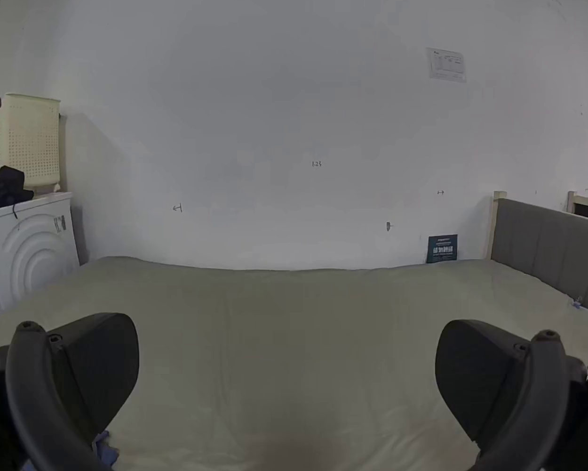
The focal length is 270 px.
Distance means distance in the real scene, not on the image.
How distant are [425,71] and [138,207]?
152.8 cm

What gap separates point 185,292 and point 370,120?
3.378 ft

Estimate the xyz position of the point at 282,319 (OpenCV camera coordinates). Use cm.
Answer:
(-3.4, 25.5, 79.1)

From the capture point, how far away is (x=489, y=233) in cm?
116.3

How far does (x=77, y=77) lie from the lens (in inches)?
37.49

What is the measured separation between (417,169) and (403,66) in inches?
19.17

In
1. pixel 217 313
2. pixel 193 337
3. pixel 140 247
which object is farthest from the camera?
pixel 140 247

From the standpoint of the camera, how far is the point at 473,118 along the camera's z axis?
104.8 cm

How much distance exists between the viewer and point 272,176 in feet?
3.670

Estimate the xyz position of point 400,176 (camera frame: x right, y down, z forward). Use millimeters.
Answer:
(482, -254, 1126)

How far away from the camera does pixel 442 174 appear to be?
1.124m

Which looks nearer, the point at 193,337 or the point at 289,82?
the point at 193,337

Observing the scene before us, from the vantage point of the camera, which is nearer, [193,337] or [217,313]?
[193,337]

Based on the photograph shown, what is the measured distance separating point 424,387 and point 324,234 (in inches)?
31.30

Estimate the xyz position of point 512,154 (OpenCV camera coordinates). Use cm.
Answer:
(119.7, -39.0, 109.1)

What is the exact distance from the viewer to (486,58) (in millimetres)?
953

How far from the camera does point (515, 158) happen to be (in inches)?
43.20

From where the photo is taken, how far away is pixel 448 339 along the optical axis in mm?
87

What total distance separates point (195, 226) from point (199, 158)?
308 millimetres

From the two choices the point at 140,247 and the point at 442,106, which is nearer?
the point at 442,106

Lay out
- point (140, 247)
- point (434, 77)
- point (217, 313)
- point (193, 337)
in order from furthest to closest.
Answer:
1. point (140, 247)
2. point (434, 77)
3. point (217, 313)
4. point (193, 337)

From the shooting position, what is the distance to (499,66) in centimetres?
96.0

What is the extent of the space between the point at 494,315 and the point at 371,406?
53.0 centimetres
